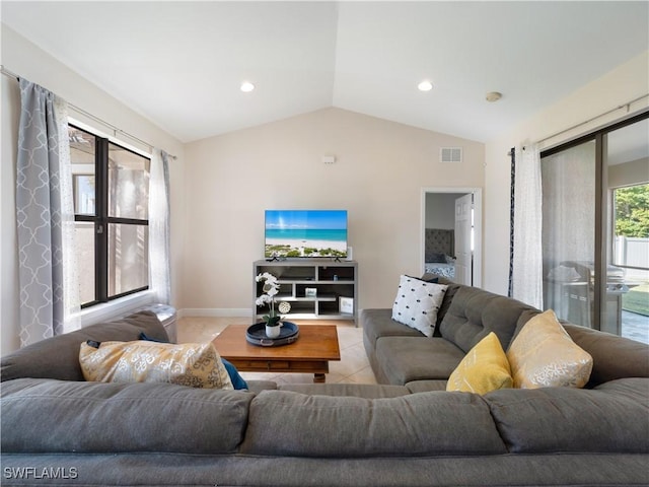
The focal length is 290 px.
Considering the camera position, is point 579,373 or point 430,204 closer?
point 579,373

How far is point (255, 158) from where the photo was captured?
419cm

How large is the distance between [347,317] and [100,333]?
3006 mm

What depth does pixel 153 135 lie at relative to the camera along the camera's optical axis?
3.47 metres

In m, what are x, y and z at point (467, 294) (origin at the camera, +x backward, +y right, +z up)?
(-2.15, 1.08, -0.38)

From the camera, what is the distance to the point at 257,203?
165 inches

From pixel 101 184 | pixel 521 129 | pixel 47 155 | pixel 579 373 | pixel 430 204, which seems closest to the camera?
pixel 579 373

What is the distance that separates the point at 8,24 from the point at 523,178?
14.9 feet

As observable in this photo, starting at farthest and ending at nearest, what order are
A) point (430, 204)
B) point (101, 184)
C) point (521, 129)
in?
point (430, 204) > point (521, 129) > point (101, 184)

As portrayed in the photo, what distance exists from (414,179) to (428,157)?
38 cm

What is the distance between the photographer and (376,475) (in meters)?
0.60

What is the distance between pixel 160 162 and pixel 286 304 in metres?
2.46

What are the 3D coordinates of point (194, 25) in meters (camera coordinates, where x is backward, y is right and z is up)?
(-2.13, -0.97, 1.62)

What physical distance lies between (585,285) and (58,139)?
15.1ft

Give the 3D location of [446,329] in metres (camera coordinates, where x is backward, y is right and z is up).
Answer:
(-2.17, 0.93, -0.65)

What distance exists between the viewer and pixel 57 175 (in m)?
2.07

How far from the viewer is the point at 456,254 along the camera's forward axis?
16.1 ft

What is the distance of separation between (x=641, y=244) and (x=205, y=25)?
3.74m

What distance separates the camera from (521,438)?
2.13ft

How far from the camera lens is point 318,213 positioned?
156 inches

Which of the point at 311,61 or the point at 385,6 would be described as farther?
the point at 311,61

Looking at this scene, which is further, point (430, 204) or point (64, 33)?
point (430, 204)

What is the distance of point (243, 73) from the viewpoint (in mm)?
2863
